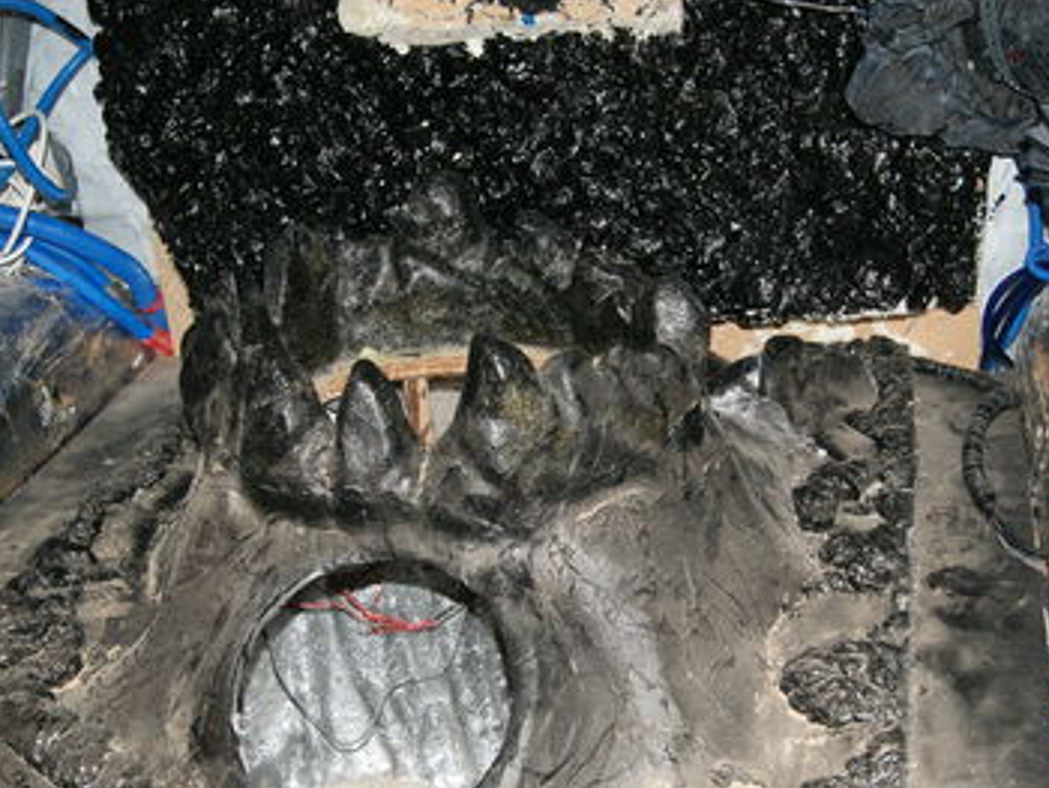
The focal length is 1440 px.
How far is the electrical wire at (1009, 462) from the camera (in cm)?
159.6
